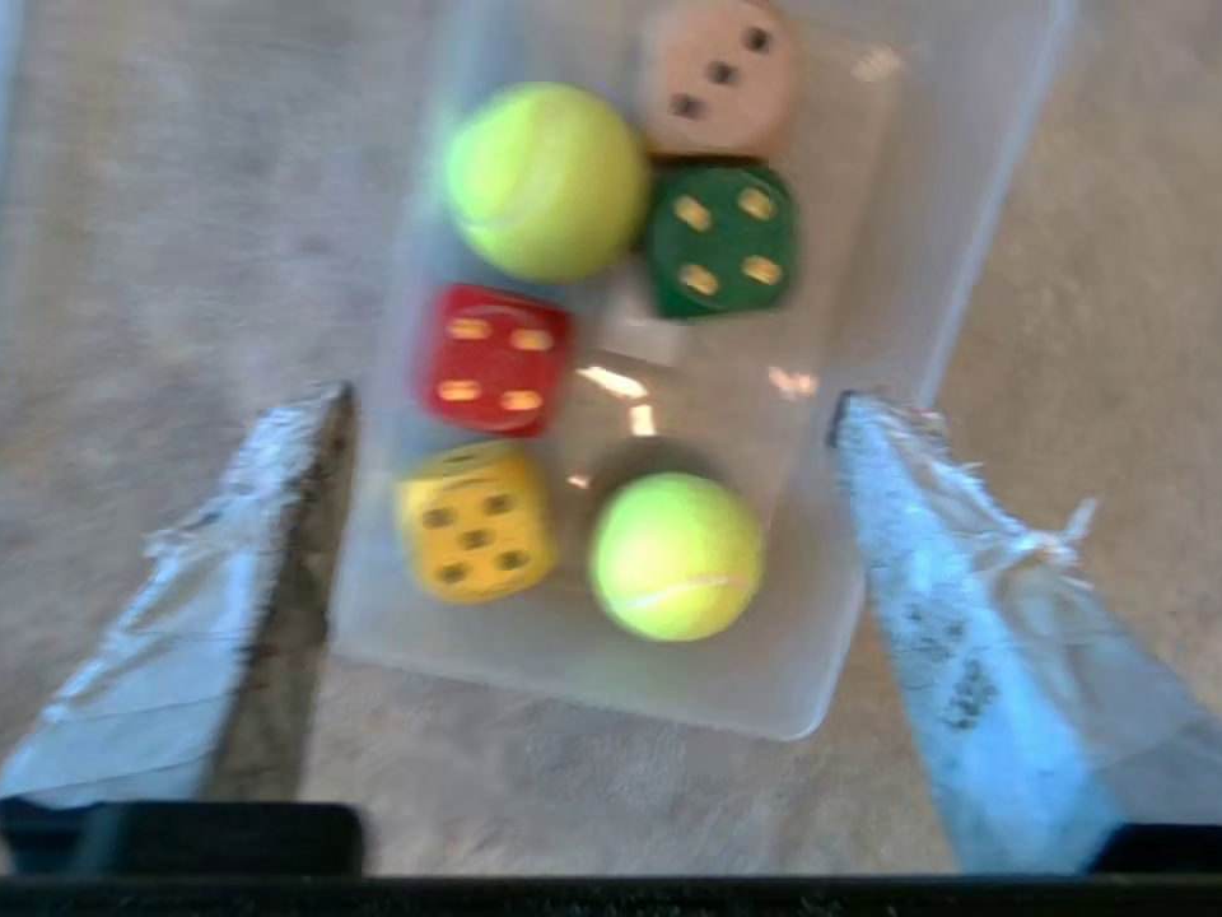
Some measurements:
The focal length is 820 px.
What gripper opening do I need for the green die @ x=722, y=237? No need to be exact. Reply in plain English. Just about 6 cm.
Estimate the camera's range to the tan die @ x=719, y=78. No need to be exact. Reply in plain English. Depth: 28 cm.
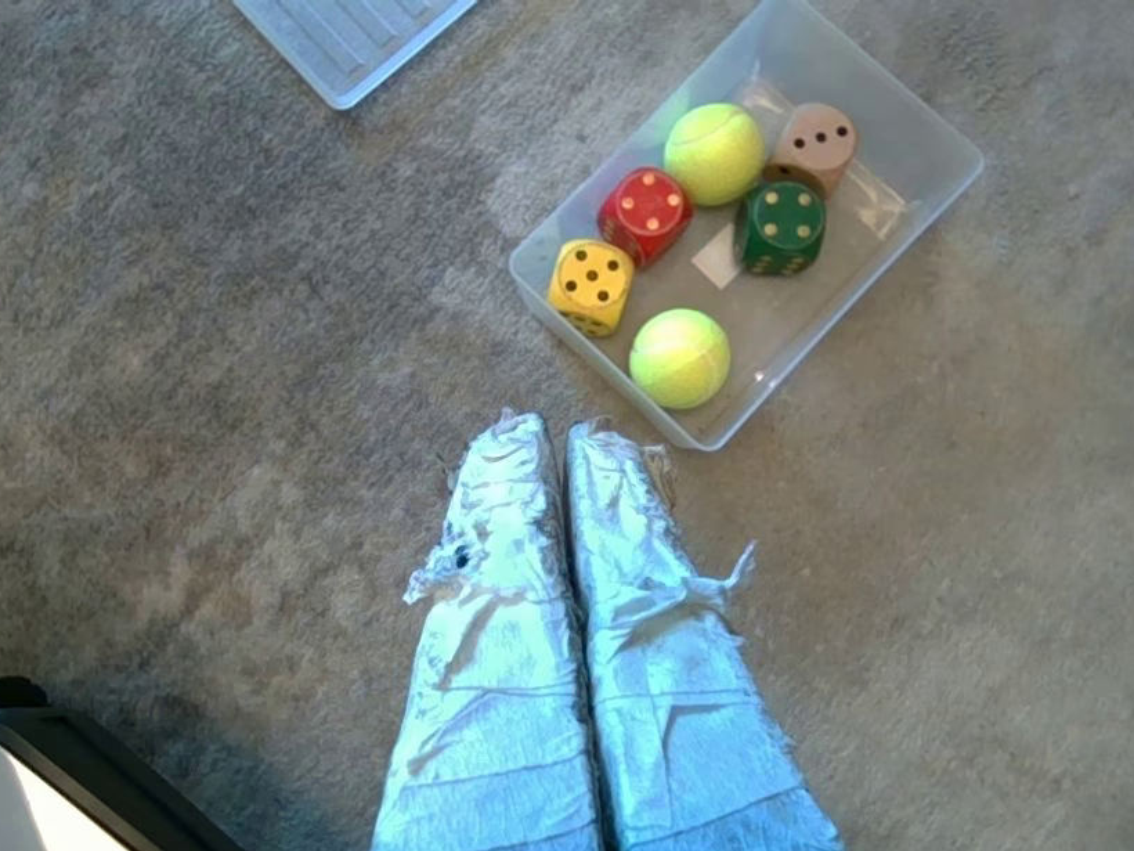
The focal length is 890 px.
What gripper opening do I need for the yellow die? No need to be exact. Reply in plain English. Just about 5 cm.
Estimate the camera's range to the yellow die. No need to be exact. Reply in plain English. Depth: 58 cm.
